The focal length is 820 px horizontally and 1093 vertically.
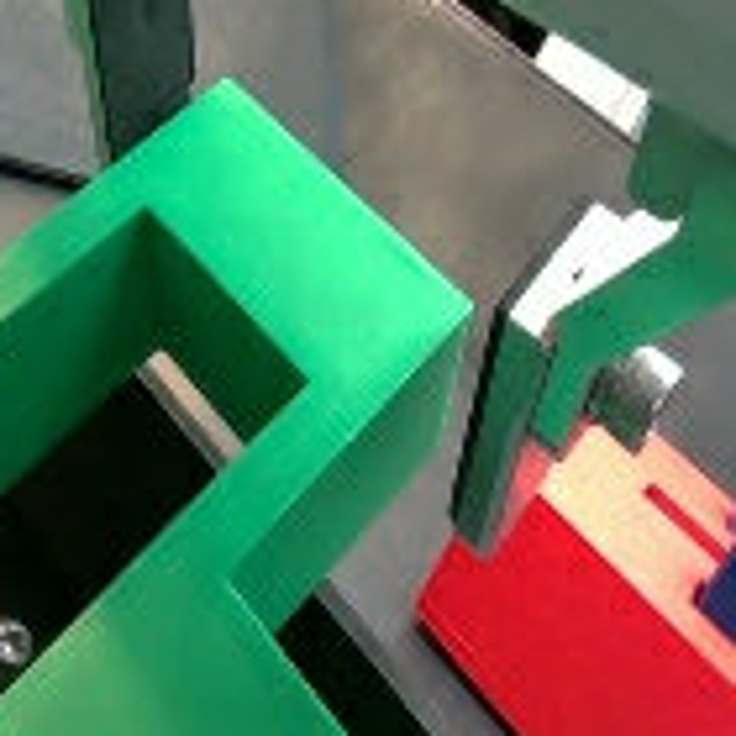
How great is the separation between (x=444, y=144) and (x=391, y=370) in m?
0.482

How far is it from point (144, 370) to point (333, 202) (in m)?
0.046

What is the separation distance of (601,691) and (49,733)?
0.187 m

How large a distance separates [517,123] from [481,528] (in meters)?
0.481

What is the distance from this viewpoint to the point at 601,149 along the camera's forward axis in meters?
0.561

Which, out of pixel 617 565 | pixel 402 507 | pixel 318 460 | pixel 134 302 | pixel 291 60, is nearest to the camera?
pixel 318 460

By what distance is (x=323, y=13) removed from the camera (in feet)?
2.056

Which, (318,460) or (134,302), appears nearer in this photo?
(318,460)

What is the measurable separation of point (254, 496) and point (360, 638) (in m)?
0.038

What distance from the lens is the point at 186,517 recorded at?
0.113m

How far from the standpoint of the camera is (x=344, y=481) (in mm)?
128

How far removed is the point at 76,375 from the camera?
148 millimetres

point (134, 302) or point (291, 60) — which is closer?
point (134, 302)

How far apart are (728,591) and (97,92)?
213 millimetres

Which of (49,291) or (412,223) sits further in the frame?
(412,223)

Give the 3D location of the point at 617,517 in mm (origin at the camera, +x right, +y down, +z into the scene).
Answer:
(82, 38, 284)

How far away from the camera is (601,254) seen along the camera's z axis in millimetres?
105

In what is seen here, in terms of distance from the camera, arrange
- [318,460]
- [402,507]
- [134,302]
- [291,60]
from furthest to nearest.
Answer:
1. [291,60]
2. [402,507]
3. [134,302]
4. [318,460]

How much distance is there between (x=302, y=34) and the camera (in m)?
0.593

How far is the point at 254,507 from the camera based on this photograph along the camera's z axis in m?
0.115

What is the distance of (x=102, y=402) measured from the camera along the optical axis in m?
0.164

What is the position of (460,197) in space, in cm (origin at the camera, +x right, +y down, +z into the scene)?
(6.1, -8.6, 58.8)

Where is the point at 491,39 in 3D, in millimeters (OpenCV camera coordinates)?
(82, -166, 595)
